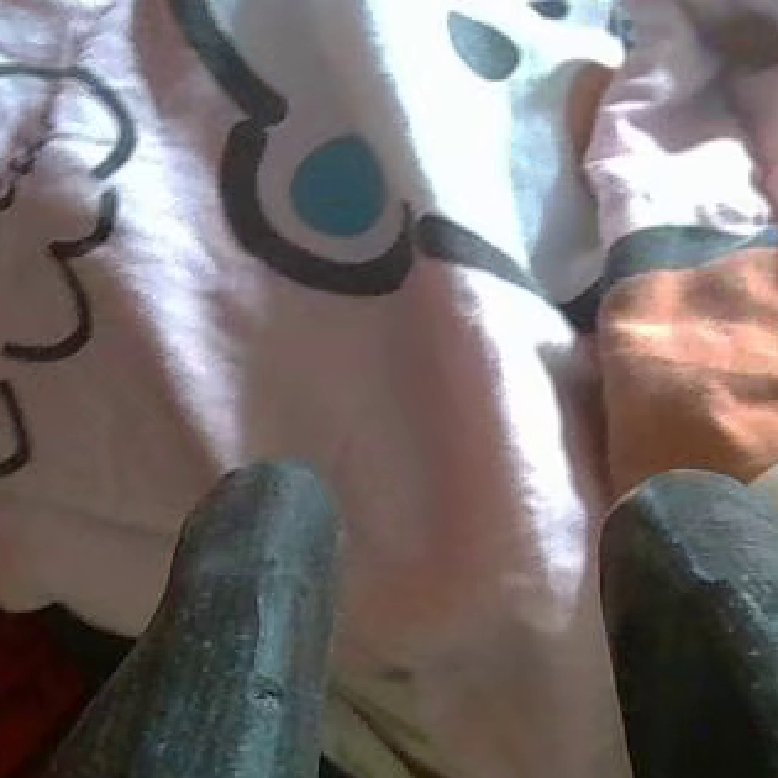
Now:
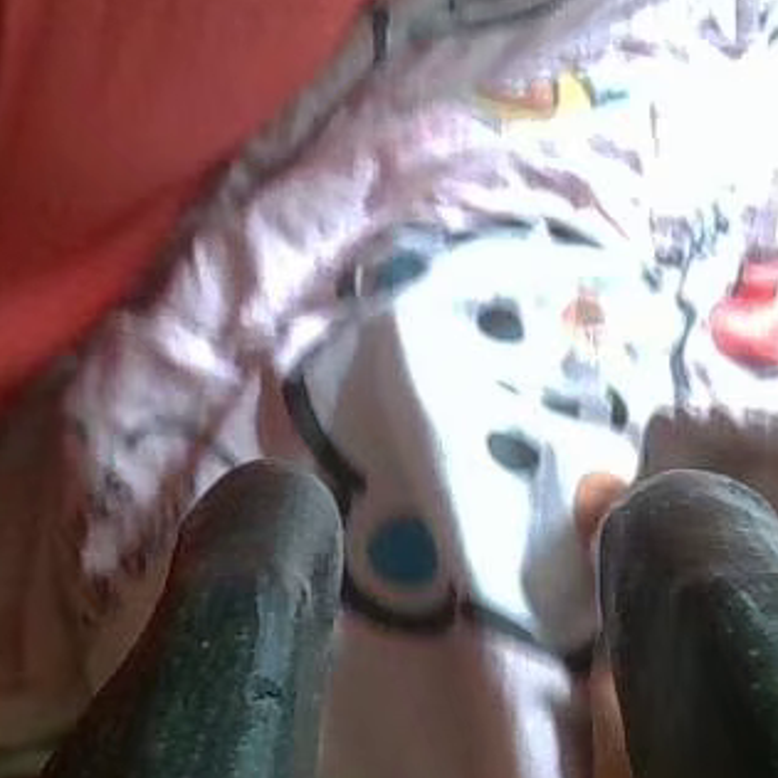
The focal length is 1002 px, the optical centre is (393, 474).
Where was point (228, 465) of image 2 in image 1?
[100, 96]
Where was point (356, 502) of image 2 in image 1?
[272, 133]
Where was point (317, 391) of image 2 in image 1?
out of view
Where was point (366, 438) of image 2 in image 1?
[283, 44]
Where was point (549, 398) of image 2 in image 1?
[532, 3]
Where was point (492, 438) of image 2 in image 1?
[453, 28]
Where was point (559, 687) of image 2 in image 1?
[556, 337]
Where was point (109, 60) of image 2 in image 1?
out of view
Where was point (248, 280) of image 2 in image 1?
out of view
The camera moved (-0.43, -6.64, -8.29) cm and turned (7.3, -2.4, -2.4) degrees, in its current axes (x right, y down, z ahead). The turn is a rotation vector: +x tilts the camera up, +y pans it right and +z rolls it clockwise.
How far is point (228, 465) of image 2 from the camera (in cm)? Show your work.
Same point in image 1: (100, 96)
Lens distortion: small
Without the rotation = (100, 96) rotated by (-7.3, 2.4, 2.4) degrees = (168, 229)
Disparity in y = 229 - 465 = -236 px
Pixels from centre = 229 - 474 = -245 px
Depth = (focal length * move down - pixels from centre * move ahead) / disparity = (1002 * (-6.64) - (-245) * (-8.29)) / (-236) = (-6653.28 - 2031.05) / (-236) = -8684.33 / (-236) = 36.8 cm
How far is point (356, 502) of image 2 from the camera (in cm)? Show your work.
Same point in image 1: (272, 133)
Lens distortion: small
Without the rotation = (272, 133) rotated by (-7.3, 2.4, 2.4) degrees = (329, 268)
Disparity in y = 268 - 502 = -234 px
Pixels from centre = 268 - 474 = -206 px
Depth = (focal length * move down - pixels from centre * move ahead) / disparity = (1002 * (-6.64) - (-206) * (-8.29)) / (-234) = (-6653.28 - 1707.74) / (-234) = -8361.02 / (-234) = 35.7 cm
